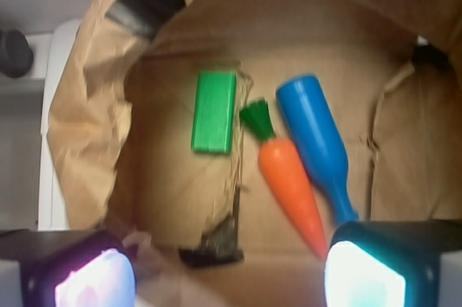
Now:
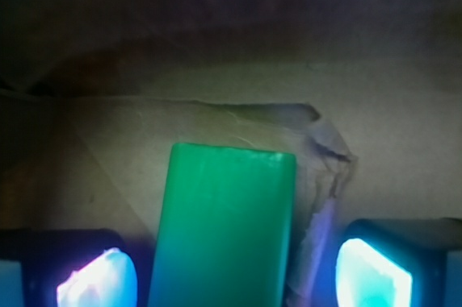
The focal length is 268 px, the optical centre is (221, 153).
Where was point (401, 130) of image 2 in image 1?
[267, 72]
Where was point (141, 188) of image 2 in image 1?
[183, 93]
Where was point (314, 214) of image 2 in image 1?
[241, 97]
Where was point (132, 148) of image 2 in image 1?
[178, 80]
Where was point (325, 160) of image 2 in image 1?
[244, 81]
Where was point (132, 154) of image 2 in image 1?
[178, 82]
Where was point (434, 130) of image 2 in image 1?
[277, 73]
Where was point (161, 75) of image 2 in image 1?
[188, 54]
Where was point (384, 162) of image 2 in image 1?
[262, 82]
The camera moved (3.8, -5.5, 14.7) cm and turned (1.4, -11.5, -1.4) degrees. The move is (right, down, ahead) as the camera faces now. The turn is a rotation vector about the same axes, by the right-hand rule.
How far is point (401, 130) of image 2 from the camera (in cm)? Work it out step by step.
Match in image 1: (267, 72)
Lens distortion: too large to triangulate
Depth by eye ≈ 6.6 cm
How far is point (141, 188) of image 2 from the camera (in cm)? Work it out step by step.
Match in image 1: (183, 93)
Lens distortion: small
With the camera's turn undone = (183, 93) rotated by (-1.4, 11.5, 1.4) degrees = (238, 100)
Parallax in x = 238 − 141 = 97 px
Pixels from centre = 238 − 221 = 17 px
Depth = (focal length × move right − pixels from centre × move ahead) / parallax = (268 × 3.8 − 17 × 14.7) / 97 = (1018.4 − 249.9) / 97 = 768.5 / 97 = 7.9 cm
